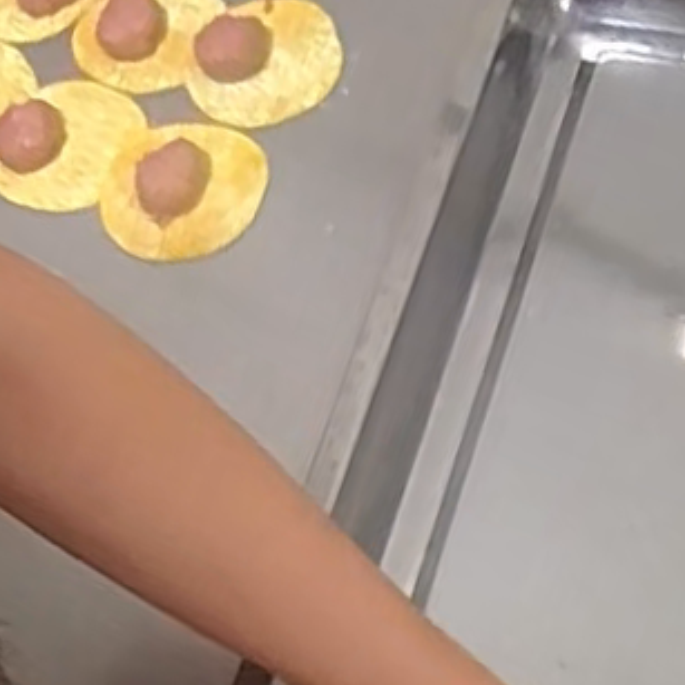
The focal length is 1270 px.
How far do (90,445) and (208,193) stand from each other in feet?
0.947

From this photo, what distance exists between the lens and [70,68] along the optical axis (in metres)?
0.698

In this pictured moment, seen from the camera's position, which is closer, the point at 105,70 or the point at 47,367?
the point at 47,367

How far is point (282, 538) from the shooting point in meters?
0.389

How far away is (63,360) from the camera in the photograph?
36.6 cm

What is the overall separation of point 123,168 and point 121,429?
0.297 meters

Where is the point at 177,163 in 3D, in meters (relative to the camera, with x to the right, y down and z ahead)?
(-0.082, -0.087, 0.631)

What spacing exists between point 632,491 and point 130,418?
0.802 ft

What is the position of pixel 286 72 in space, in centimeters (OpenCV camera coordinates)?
(-3.0, -13.9, 67.7)

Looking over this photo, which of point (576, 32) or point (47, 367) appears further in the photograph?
point (576, 32)

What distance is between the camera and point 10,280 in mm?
365

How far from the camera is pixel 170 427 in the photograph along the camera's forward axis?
37.9 cm

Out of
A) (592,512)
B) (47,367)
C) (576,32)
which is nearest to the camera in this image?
(47,367)

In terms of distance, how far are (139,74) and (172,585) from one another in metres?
0.374

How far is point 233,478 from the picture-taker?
385 mm

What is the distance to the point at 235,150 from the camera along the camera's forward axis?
651mm

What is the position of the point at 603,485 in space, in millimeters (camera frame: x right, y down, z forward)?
(107, 60, 538)

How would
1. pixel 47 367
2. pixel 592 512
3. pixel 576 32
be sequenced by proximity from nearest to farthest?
pixel 47 367
pixel 592 512
pixel 576 32

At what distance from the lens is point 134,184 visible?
637 millimetres

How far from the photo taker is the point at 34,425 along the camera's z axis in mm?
365

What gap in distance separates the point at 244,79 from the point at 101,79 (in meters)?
0.079

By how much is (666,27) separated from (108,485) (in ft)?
1.332
